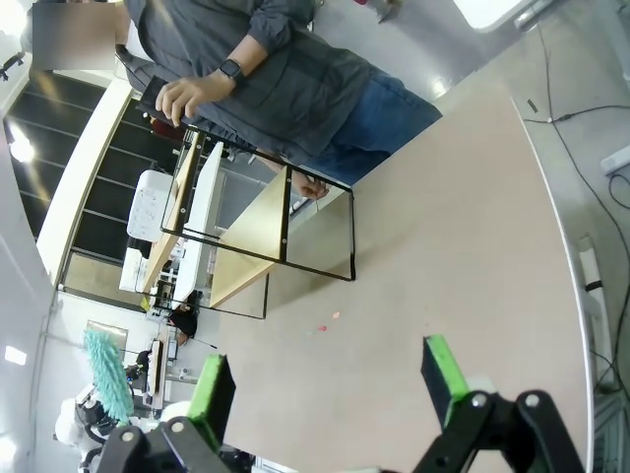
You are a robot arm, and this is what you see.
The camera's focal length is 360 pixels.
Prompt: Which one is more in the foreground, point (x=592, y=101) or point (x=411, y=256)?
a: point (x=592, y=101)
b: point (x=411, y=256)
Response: b

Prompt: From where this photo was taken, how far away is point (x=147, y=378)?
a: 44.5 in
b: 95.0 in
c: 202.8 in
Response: b

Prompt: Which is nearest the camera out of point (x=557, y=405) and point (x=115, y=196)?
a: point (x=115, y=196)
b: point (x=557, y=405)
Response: b

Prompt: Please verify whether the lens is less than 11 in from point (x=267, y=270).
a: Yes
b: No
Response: b

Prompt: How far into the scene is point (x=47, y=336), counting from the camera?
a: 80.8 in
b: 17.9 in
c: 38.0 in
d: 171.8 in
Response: d

